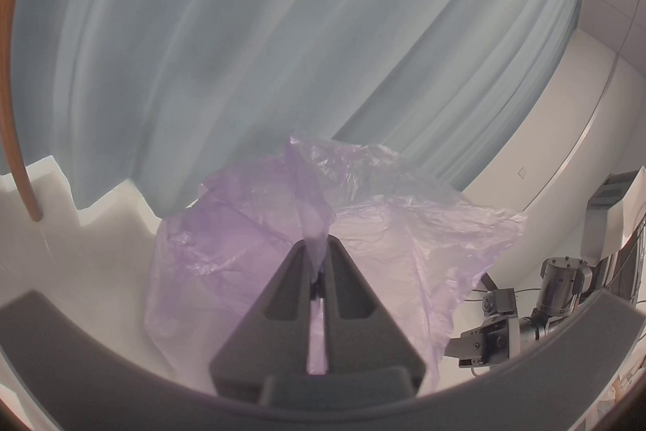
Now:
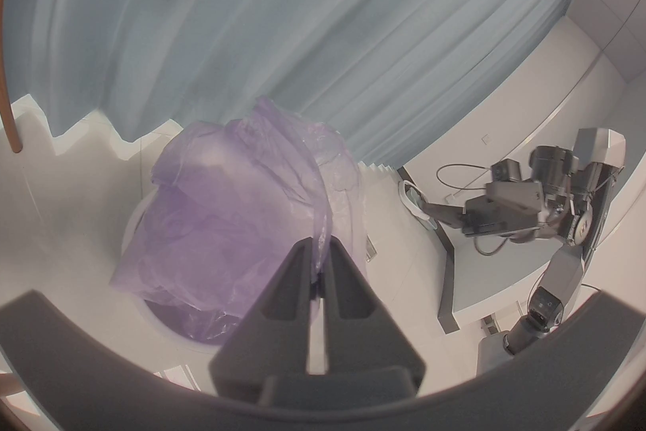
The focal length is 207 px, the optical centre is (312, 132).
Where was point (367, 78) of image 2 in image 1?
[412, 135]
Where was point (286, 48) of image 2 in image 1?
[339, 117]
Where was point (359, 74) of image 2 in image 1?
[404, 131]
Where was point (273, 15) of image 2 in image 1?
[324, 82]
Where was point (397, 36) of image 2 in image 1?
[439, 88]
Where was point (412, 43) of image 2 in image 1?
[453, 92]
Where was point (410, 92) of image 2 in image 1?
[450, 141]
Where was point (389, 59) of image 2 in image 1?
[433, 113]
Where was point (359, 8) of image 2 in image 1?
[404, 65]
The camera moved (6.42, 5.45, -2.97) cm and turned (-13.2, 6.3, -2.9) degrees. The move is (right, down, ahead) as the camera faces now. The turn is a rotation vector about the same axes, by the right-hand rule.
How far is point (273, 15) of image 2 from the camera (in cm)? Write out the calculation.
Match in image 1: (324, 82)
Lens distortion: too large to triangulate
Estimated depth: about 36.0 cm
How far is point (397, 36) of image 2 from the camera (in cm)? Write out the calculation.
Match in image 1: (439, 88)
Lens distortion: too large to triangulate
Estimated depth: about 56.2 cm
